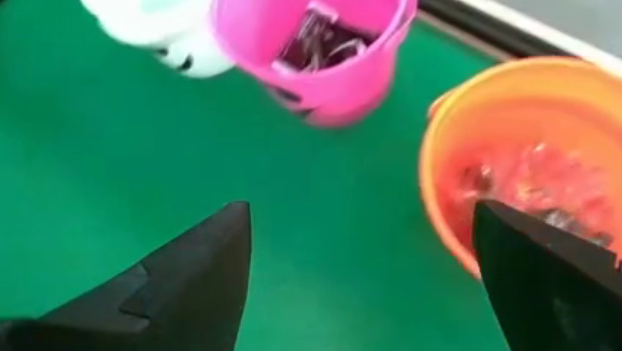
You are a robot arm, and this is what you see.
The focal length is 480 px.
To center on the orange bucket at (566, 174), the arm must translate right.
The pink bucket at (314, 13) lies roughly 36 centimeters from the fingertips.
The fingertips would draw level with the orange bucket at (566, 174) after a forward move of 20 centimeters.
